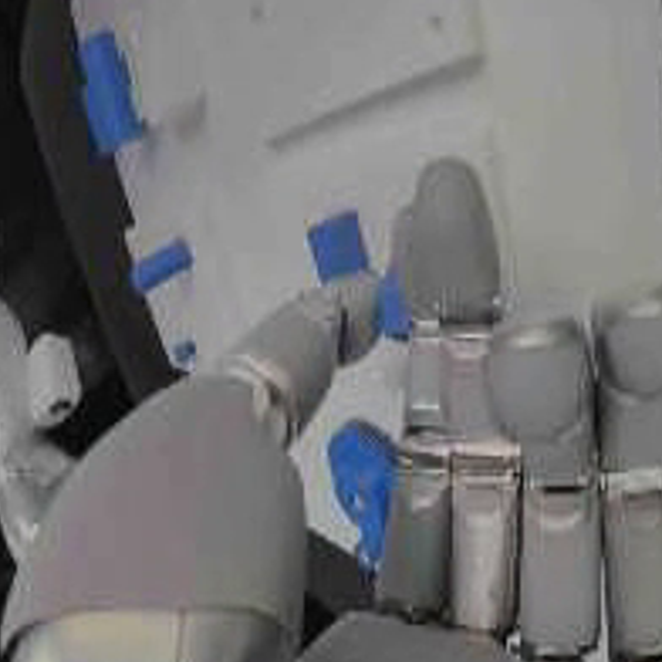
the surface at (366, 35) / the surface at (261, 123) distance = 3 inches.
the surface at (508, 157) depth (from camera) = 5 inches.
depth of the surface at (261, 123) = 8 inches.
